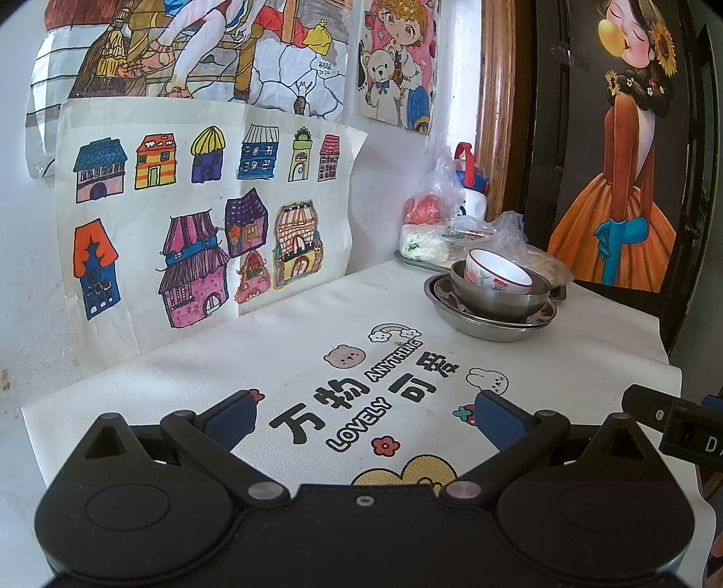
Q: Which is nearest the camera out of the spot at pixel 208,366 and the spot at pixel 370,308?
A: The spot at pixel 208,366
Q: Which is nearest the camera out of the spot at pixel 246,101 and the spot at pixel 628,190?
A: The spot at pixel 246,101
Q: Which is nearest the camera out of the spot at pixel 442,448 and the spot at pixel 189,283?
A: The spot at pixel 442,448
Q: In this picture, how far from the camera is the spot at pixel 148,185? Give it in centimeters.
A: 22.9 cm
